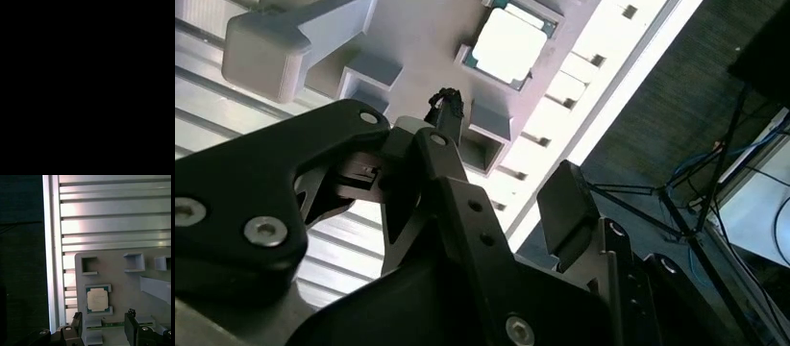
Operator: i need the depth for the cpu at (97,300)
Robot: 0.293 metres
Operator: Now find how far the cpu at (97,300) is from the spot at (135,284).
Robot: 0.091 metres
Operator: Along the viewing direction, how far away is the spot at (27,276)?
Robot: 1.188 metres
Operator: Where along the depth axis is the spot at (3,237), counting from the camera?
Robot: 1.218 metres
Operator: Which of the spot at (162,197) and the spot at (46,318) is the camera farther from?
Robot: The spot at (46,318)
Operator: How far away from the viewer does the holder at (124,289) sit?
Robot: 0.306 metres
